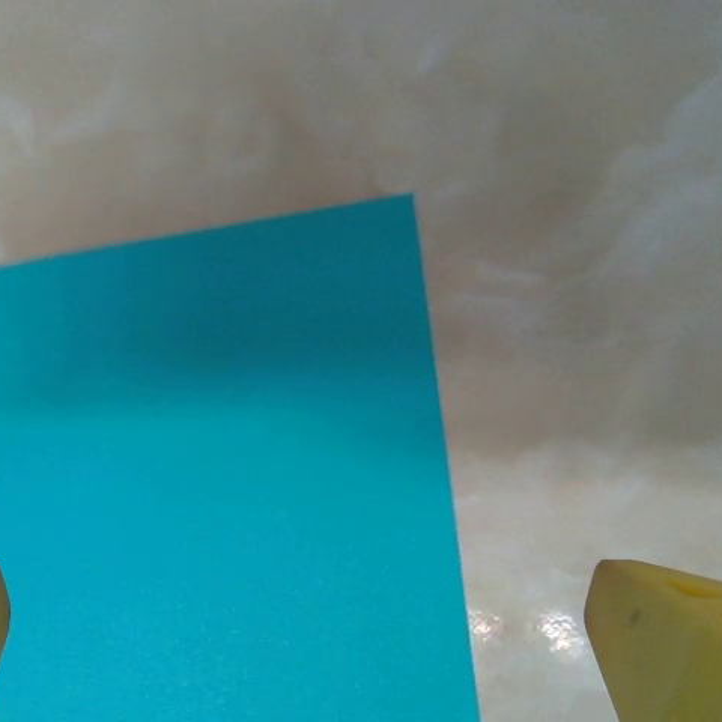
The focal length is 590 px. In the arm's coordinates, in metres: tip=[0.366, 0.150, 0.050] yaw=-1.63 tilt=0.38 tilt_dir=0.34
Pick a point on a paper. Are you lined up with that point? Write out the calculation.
Paper: at (146, 482)
Going straight down, the gripper lands at: (323, 508)
Offset right in the picture ≈ -0.040 m
Offset up in the picture ≈ 0.006 m
Picture right, in the arm's axes = (cos(yaw), sin(yaw)) = (cos(-1.63), sin(-1.63)) = (-0.059, -0.998)
Picture up, in the arm's axes = (-sin(yaw), cos(yaw)) = (0.998, -0.059)
Move = offset right × picture right + offset up × picture up = -0.040 × (-0.059, -0.998) + 0.006 × (0.998, -0.059) = (0.008, 0.040) m
Goal = tip + move = (0.366, 0.150) + (0.008, 0.040) = (0.374, 0.190) m
Distance to move = √(0.008² + 0.040²) = 0.041 m
Lined up (within 0.02 m)? 0.041 ≥ 0.02, so no
